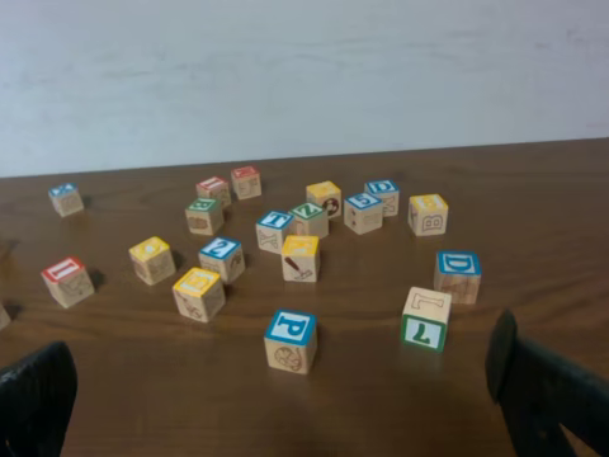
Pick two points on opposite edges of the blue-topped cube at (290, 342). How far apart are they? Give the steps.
Real size ≈ 4.1 cm
Edges: (284, 369), (297, 312)
Apparent size = sqrt((297 - 284)^2 + (369 - 312)^2) = 58 px
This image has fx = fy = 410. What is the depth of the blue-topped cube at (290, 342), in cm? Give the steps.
Distance = focal length * real size / apparent size = 410 * 4.1 / 58 = 29.0 cm
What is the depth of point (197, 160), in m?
0.634
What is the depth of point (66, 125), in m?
0.615
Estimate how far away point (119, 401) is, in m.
0.286
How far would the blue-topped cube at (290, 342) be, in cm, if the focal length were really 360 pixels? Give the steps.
Distance = focal length * real size / apparent size = 360 * 4.1 / 58 = 25.4 cm
